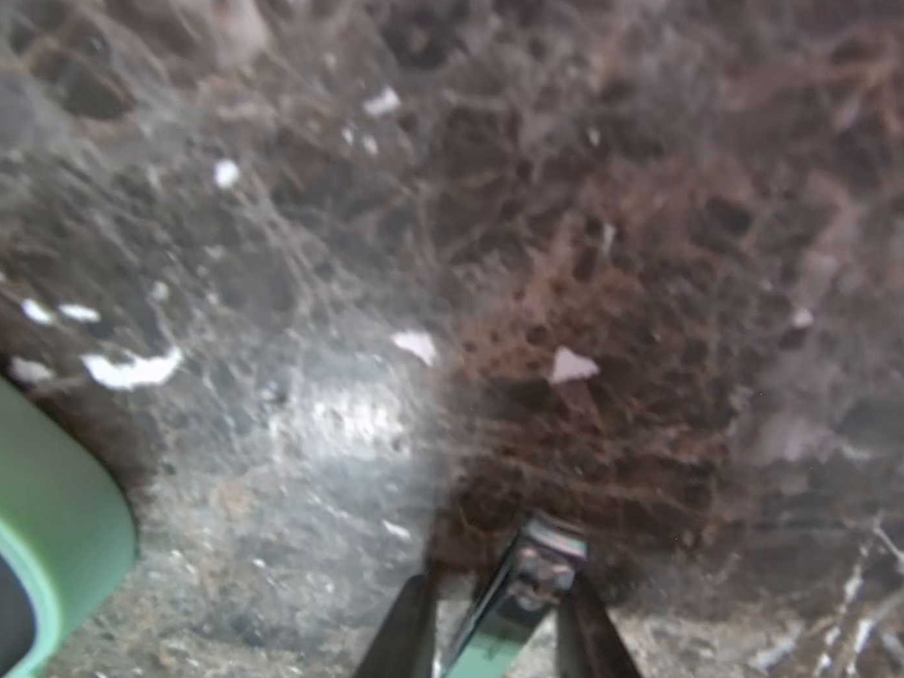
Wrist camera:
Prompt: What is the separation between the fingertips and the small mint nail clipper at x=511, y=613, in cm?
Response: 0.7 centimetres

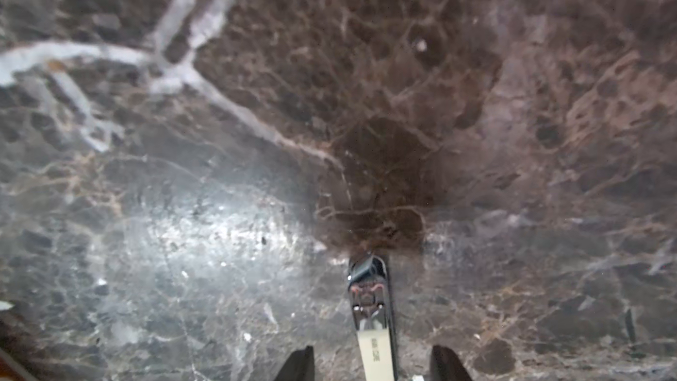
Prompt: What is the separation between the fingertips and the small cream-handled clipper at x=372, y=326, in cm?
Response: 1.1 centimetres

